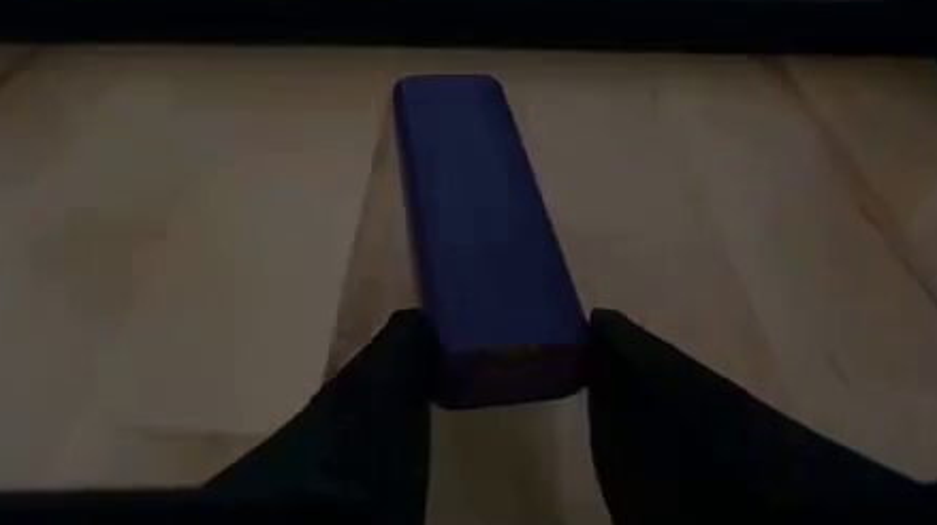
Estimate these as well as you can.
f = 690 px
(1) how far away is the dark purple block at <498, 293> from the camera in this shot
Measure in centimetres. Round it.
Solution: Approx. 10 centimetres
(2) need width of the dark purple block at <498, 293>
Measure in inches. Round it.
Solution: Approx. 1 inch
